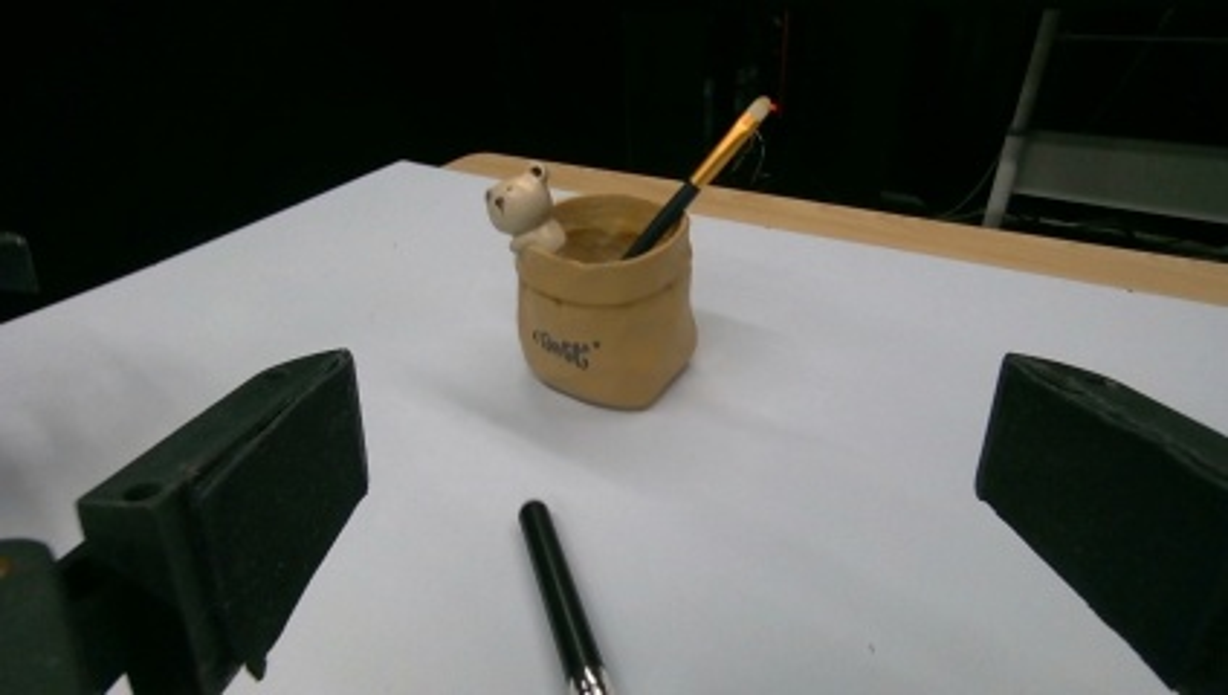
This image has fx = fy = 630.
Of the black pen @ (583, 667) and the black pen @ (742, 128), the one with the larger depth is the black pen @ (742, 128).
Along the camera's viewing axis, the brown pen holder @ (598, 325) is 26.1 cm out.
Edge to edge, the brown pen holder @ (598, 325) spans 7.4 cm.
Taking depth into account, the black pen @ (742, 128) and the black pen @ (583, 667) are 20.8 cm apart.
